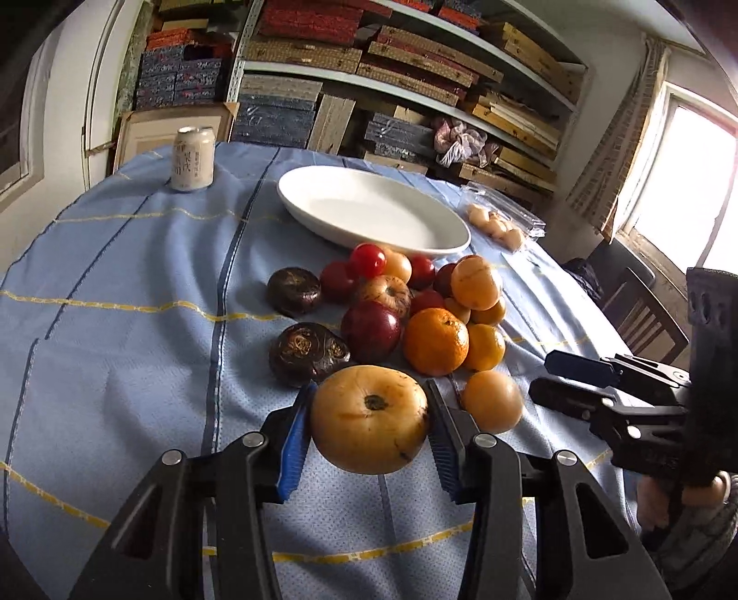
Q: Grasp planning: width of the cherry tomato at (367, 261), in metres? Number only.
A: 0.027
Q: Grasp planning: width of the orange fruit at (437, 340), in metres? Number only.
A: 0.045
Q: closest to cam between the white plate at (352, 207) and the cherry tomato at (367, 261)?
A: cherry tomato
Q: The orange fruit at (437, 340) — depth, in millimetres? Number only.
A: 175
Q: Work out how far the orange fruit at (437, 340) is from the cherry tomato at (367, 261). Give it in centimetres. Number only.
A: 7.8
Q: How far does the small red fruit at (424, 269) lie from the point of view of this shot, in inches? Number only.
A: 10.3
